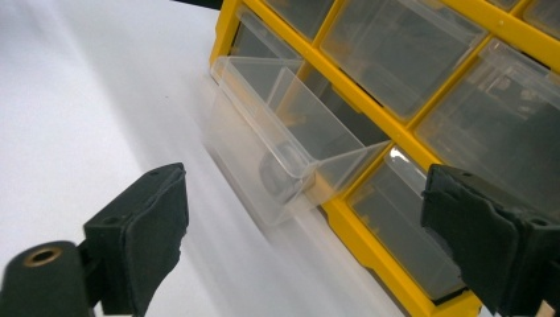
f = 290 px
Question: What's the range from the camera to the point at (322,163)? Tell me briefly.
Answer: Roughly 180 millimetres from the viewpoint.

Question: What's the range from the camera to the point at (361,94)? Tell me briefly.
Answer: Roughly 250 millimetres from the viewpoint.

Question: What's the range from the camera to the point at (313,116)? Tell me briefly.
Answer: Roughly 258 millimetres from the viewpoint.

